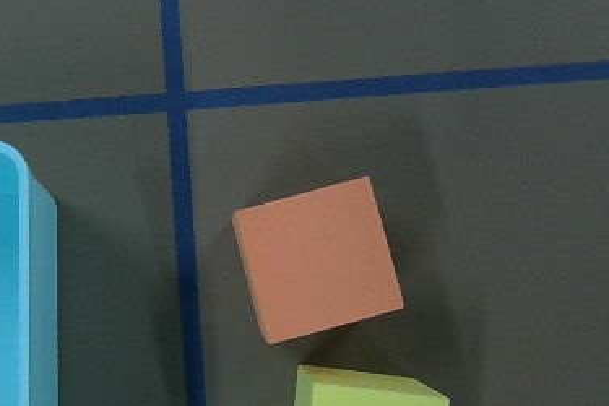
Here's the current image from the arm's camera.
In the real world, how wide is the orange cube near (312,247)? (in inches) The orange cube near (312,247): about 2.5 in.
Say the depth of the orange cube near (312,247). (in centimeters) 33.9 cm from the camera.
